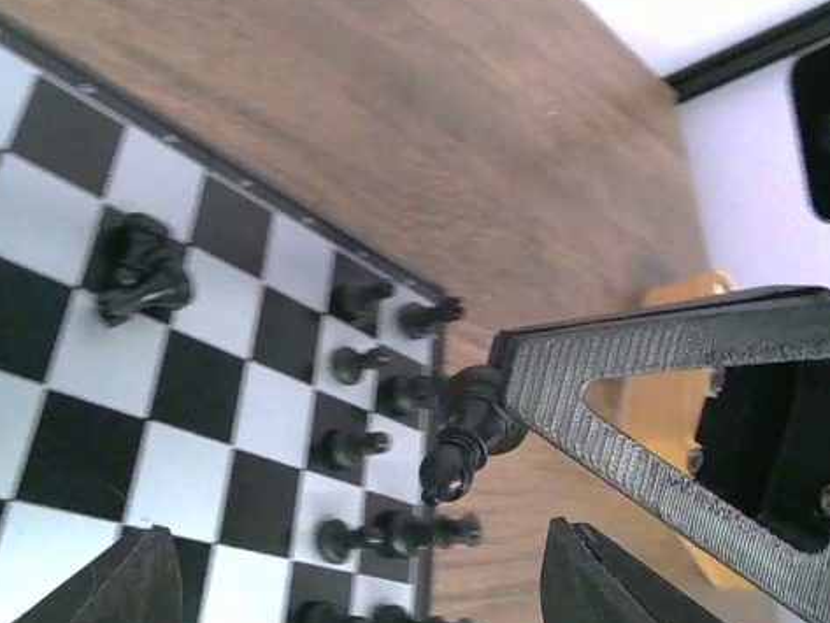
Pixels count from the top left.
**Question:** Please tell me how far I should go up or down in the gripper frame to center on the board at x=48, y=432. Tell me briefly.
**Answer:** You'd move 3.8 centimetres down.

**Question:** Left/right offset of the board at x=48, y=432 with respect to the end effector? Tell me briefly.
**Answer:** Probably 8.7 centimetres left.

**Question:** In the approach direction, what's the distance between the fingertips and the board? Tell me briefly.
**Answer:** Close to 8.7 centimetres.

